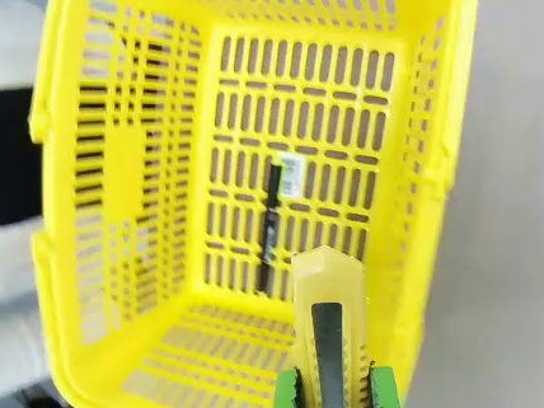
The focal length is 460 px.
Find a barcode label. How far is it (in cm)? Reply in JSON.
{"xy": [291, 184], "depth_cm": 42.0}
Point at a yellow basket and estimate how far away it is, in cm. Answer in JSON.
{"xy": [198, 69], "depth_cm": 39.2}
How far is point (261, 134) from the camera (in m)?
0.413
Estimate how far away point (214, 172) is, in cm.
43.9
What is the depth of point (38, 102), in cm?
24.4
